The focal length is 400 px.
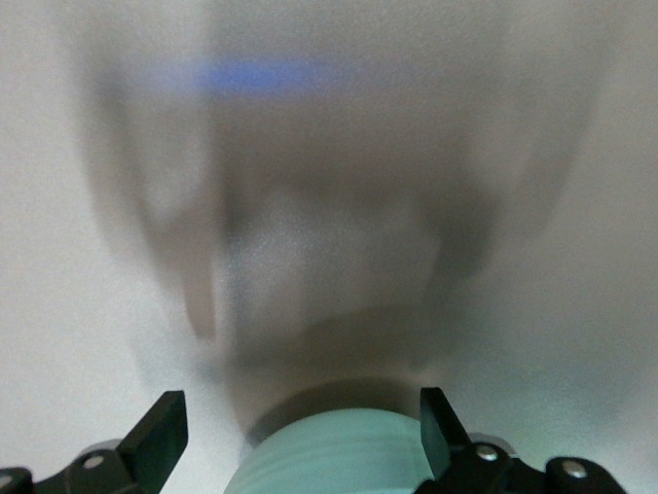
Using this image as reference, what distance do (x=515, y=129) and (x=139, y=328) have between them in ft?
0.52

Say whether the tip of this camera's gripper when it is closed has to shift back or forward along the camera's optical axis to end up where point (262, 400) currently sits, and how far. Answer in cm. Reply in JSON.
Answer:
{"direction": "forward", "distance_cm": 2.5}

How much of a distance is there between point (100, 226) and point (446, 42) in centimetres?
12.4

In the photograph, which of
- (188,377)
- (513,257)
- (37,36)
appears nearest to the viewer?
(37,36)

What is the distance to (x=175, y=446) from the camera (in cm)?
13.8

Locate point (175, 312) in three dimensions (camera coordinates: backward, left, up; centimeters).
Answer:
(-15.6, 6.1, -2.5)

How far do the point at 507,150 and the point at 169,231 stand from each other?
117mm

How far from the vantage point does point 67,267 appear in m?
0.14

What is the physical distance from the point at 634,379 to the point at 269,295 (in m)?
0.19

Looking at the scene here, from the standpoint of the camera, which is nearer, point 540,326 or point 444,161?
point 444,161

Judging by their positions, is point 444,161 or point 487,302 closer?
point 444,161

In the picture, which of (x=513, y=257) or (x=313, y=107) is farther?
(x=513, y=257)

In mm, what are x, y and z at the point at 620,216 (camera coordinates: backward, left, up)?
(-148, -109, 12)

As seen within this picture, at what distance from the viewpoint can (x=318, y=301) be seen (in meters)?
0.16

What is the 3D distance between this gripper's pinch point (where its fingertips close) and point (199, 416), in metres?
0.06

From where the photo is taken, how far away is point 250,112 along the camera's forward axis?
118mm

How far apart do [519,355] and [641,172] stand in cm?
9.3

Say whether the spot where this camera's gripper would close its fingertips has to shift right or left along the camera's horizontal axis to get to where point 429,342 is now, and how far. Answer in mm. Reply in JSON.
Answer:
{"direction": "right", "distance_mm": 54}

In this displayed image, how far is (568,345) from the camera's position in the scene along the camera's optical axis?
0.18 meters

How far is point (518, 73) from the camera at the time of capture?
11.8 cm

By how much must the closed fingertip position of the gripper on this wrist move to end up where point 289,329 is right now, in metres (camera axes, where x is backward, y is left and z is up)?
(-0.001, 0.007, 0.026)

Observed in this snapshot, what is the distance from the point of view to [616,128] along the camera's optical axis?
0.13 meters

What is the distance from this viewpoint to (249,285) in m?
0.15

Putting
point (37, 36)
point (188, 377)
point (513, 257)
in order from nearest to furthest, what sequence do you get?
point (37, 36) → point (513, 257) → point (188, 377)

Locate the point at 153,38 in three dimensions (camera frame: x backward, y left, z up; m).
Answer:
(-0.105, 0.047, 0.056)

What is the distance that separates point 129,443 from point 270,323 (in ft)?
0.21

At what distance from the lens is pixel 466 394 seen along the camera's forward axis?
0.20 meters
